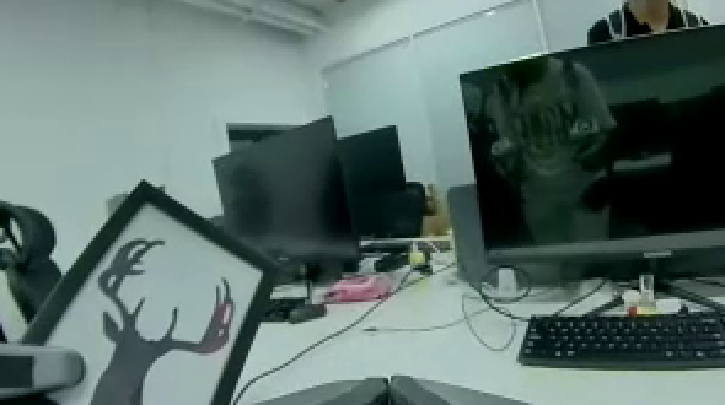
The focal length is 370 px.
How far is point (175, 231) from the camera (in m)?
0.286
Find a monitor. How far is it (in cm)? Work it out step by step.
Pixel: (281, 187)
Edge pixels: (272, 137), (298, 262)
Size in pixels = √((298 − 272)² + (262 − 137)²) = 128 px
Real size ≈ 35.9 cm
Distance from the camera = focal length × real size ÷ size in pixels = 370 × 35.9 ÷ 128 = 103.8 cm
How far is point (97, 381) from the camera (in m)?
0.193
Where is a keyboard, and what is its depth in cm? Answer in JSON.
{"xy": [657, 344], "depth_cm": 42.0}
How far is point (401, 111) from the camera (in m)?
3.691
